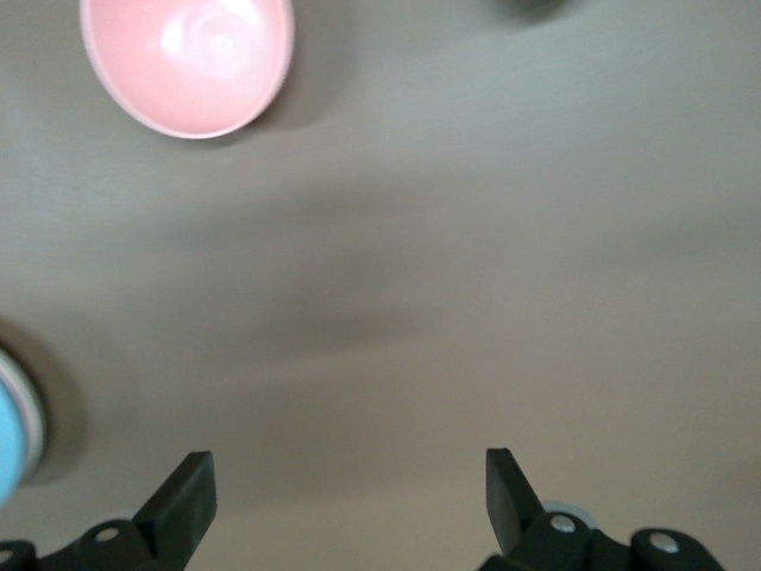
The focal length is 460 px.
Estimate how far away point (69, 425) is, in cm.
45.2
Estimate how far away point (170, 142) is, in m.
0.365
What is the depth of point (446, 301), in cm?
38.7
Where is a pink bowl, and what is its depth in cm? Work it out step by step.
Position in the image: (194, 68)
Edge pixels: (94, 69), (287, 69)
Span in the image = 287 - 94 = 193 px
True span: about 12.9 cm
Depth = focal length * true span / span in the image = 460 * 12.9 / 193 = 30.7 cm
